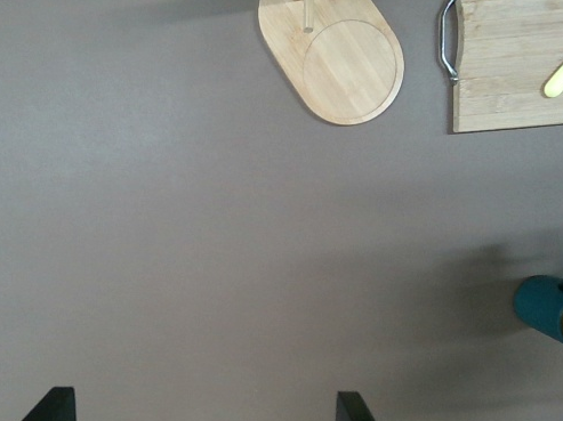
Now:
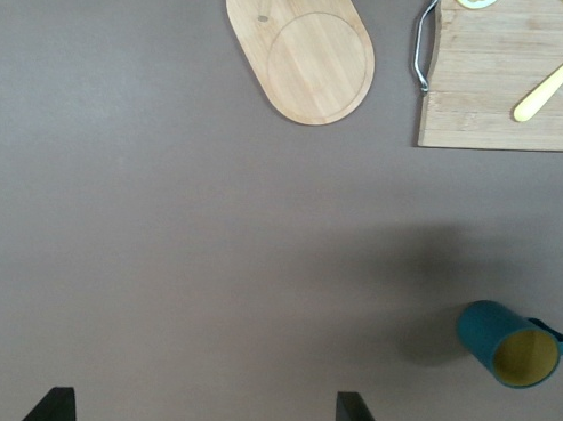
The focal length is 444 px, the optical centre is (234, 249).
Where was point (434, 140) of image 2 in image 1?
[469, 125]
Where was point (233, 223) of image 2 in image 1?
[284, 226]
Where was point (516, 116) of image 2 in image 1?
[547, 93]
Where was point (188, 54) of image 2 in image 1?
[228, 73]
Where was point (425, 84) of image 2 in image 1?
[454, 74]
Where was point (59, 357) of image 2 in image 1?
[129, 374]
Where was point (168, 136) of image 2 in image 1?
[215, 151]
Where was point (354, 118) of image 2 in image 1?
[389, 113]
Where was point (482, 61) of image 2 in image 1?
[507, 45]
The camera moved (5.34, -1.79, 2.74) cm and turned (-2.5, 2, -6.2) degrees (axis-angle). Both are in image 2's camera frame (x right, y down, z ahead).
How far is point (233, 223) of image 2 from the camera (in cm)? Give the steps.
In image 1: (284, 226)
Lens distortion: small
Without the rotation = (284, 226) rotated by (2.5, -2, 6.2) degrees = (272, 211)
Parallax in x = 272 - 233 = 39 px
Pixels from centre = 272 - 234 = 38 px
Depth = (focal length * move right - pixels from centre * move ahead) / parallax = (444 * 5.34 - 38 * 2.74) / 39 = (2370.96 - 104.12) / 39 = 2266.84 / 39 = 58.1 cm
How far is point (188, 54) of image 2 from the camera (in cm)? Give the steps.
In image 1: (228, 73)
Lens distortion: small
Without the rotation = (228, 73) rotated by (2.5, -2, 6.2) degrees = (233, 50)
Parallax in x = 233 - 188 = 45 px
Pixels from centre = 233 - 234 = -1 px
Depth = (focal length * move right - pixels from centre * move ahead) / parallax = (444 * 5.34 - (-1) * 2.74) / 45 = (2370.96 - (-2.74)) / 45 = 2373.7 / 45 = 52.7 cm
